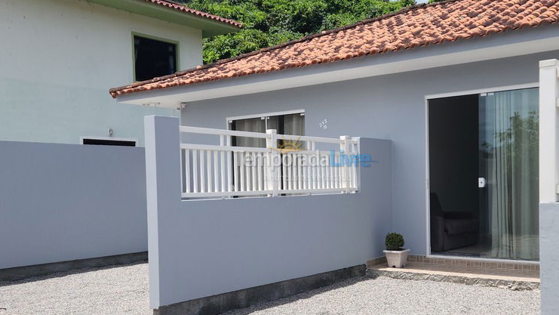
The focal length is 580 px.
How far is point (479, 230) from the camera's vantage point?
26.7ft

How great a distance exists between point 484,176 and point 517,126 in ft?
2.66

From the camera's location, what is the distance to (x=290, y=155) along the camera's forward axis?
722 centimetres

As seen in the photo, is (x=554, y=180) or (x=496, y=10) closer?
(x=554, y=180)

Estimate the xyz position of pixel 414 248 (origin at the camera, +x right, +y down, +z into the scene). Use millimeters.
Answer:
(2030, 1362, 8482)

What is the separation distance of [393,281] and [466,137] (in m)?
2.69

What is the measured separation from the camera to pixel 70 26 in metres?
14.2

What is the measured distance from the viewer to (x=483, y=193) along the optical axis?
789 centimetres

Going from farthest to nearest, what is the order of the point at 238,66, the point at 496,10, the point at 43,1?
1. the point at 43,1
2. the point at 238,66
3. the point at 496,10

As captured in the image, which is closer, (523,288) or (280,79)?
(523,288)

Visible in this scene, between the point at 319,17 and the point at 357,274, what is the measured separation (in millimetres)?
22577

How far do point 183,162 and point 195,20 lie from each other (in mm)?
11024

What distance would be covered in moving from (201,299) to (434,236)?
404 cm

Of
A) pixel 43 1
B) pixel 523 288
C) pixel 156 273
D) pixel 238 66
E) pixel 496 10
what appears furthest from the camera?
pixel 43 1

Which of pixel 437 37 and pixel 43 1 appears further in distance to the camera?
pixel 43 1

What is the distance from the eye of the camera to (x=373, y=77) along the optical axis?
904 cm

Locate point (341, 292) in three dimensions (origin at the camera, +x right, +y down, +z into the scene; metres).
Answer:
(0.77, 1.68, 7.02)

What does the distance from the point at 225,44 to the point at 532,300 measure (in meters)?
22.7

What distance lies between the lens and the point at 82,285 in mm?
8240

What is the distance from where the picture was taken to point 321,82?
9589 millimetres

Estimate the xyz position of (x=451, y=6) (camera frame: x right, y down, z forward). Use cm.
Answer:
(303, -264, 1016)

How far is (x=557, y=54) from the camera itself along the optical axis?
7245mm

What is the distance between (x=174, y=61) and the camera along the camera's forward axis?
16400 mm
